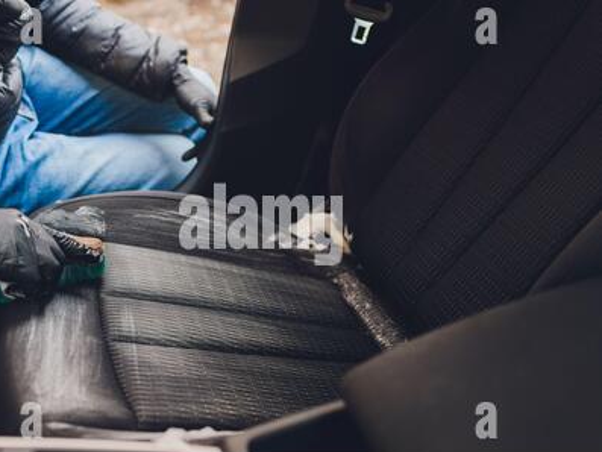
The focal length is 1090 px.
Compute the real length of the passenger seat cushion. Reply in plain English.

About 0.51 metres, I think.

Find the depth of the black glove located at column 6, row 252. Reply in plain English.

About 1.45 metres.

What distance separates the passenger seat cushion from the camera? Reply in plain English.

About 1.46 metres.

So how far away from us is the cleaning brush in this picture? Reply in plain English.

Looks like 1.47 metres.

